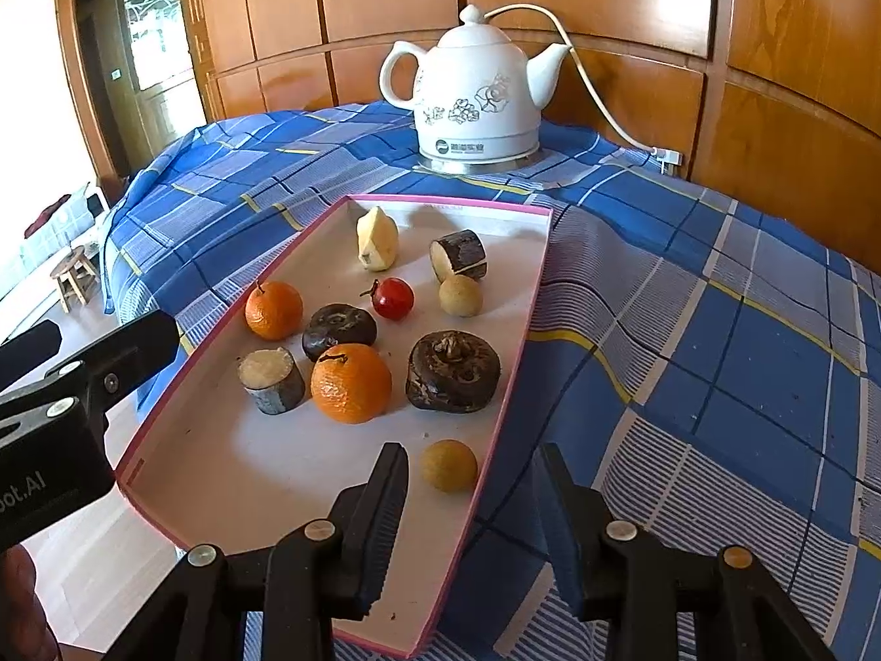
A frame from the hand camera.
From the camera, how far is the cherry tomato?
Answer:
I'd estimate 9.6 inches.
Could you estimate how far the longan is from the camera?
Answer:
The depth is 9.5 inches.
camera to the tray distance pls
Answer:
8.3 inches from the camera.
Can you tell me whether the pale yellow wedge or the white kettle is closer to the camera?
Answer:
The pale yellow wedge is closest.
Can you tell how far the blue plaid cloth is from the camera?
Answer:
Roughly 9.4 inches.
